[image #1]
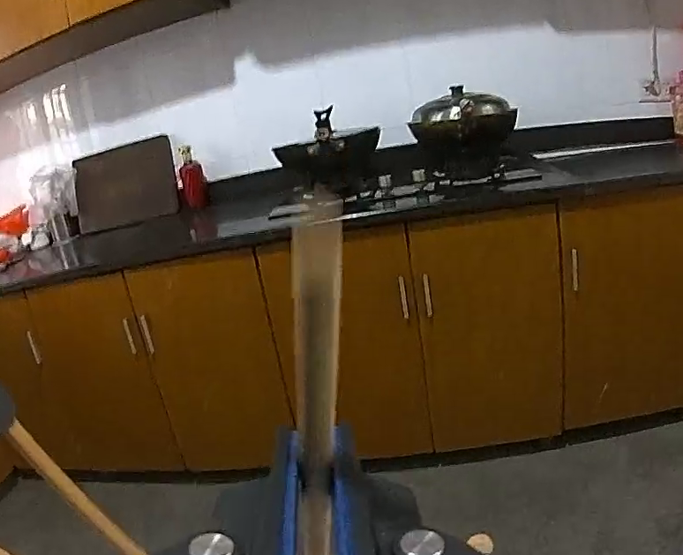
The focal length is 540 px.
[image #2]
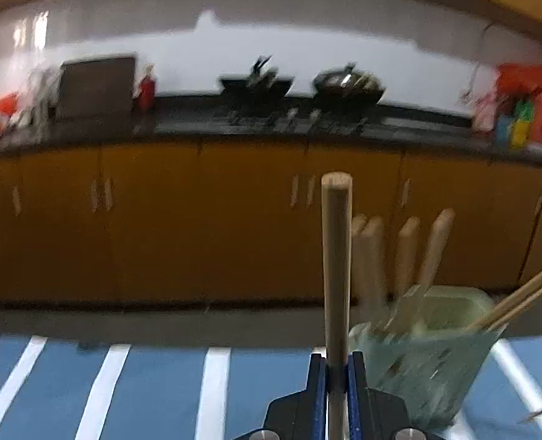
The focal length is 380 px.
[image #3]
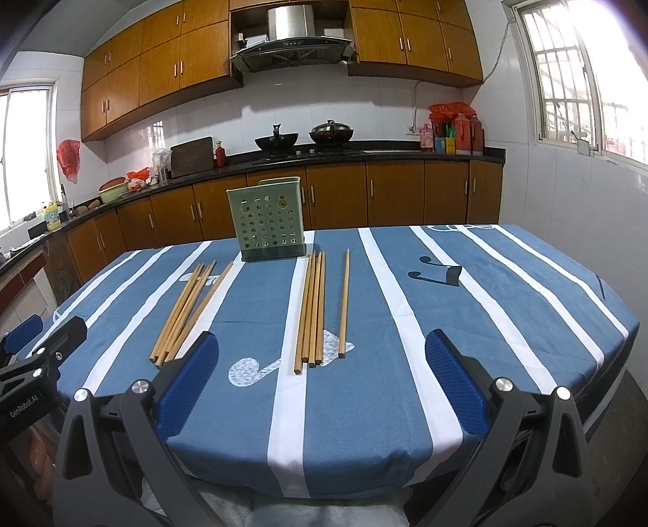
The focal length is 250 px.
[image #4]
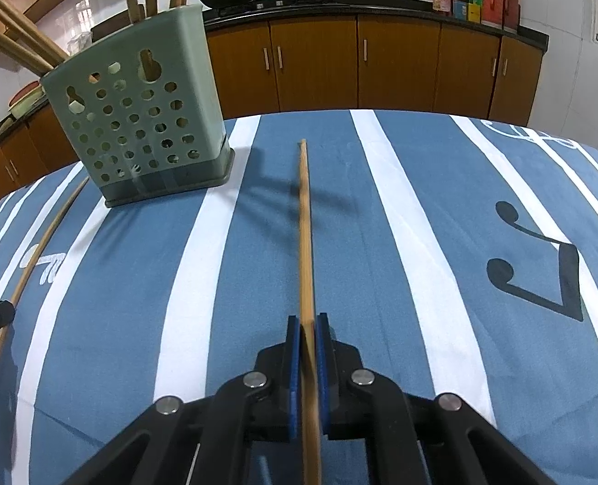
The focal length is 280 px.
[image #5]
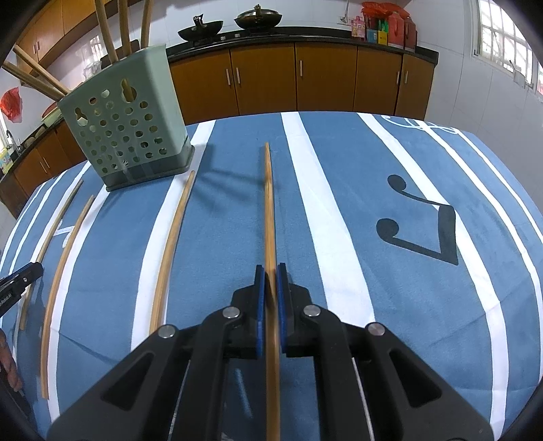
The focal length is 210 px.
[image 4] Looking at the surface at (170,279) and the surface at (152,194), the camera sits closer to the surface at (170,279).
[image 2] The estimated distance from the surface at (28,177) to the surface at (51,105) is 0.60 metres.
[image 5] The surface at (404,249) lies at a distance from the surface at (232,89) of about 1.32 metres.
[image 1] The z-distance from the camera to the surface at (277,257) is 1.36 metres.
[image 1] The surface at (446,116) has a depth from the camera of 1.44 metres.
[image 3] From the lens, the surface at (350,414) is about 0.19 metres away.
